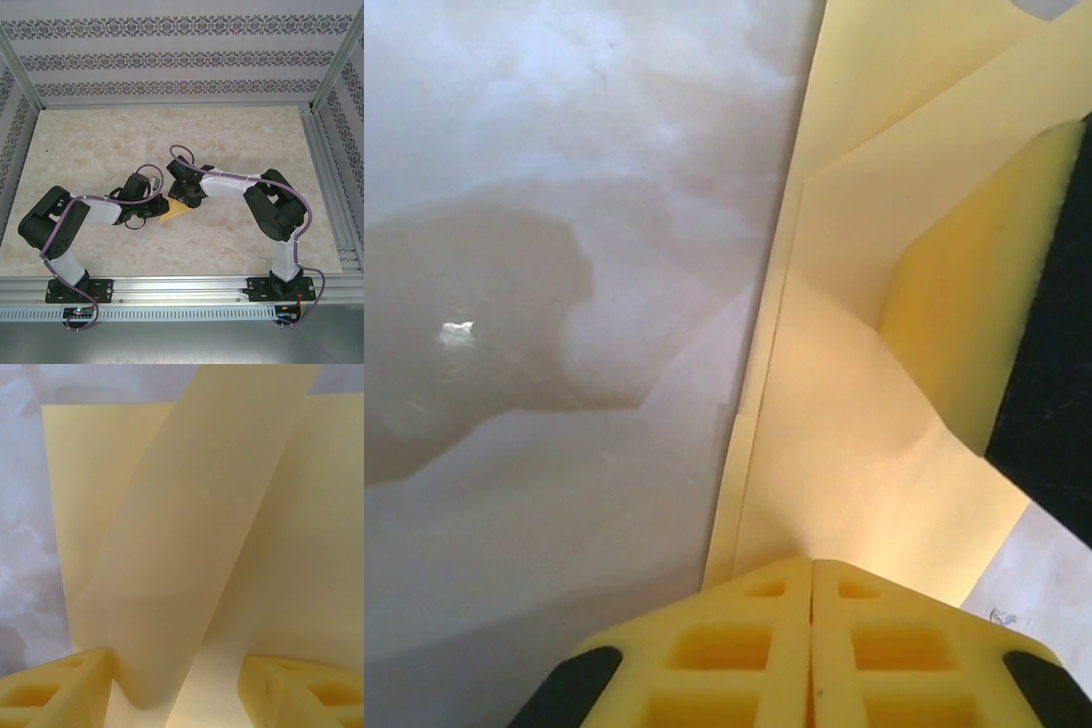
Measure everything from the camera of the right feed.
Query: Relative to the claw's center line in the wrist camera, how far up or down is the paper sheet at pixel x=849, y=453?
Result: 14 mm up.
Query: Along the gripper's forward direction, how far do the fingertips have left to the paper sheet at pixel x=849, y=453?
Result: 17 mm.
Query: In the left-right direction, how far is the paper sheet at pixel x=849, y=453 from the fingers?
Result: 6 mm right.
